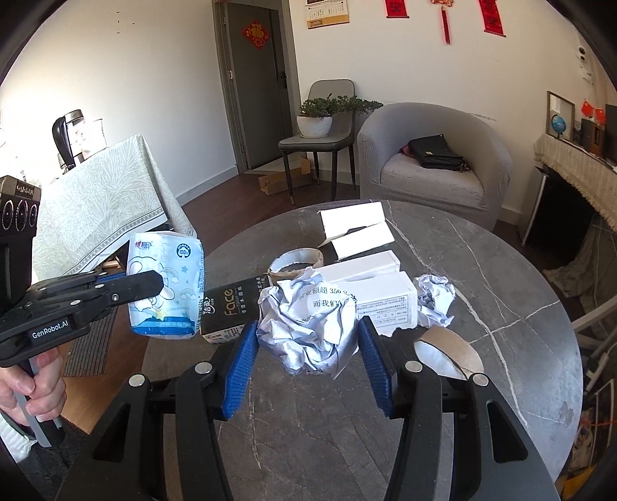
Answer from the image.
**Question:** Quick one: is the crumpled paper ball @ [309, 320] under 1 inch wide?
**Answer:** Nope.

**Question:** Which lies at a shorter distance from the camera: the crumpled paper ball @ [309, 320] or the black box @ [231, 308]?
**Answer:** The crumpled paper ball.

